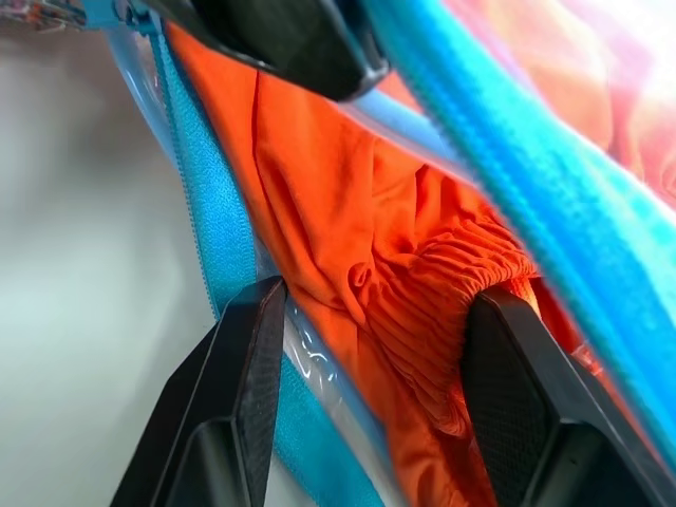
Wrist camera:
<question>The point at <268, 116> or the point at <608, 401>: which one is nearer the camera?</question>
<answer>The point at <608, 401>.</answer>
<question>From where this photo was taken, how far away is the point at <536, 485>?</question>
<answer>6.2 centimeters.</answer>
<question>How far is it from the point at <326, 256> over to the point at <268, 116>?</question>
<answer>3.3 centimeters.</answer>
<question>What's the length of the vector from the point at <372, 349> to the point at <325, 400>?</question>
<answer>1.9 centimeters.</answer>
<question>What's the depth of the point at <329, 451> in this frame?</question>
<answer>9.9 centimeters.</answer>
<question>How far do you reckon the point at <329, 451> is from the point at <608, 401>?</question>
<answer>6.2 centimeters.</answer>
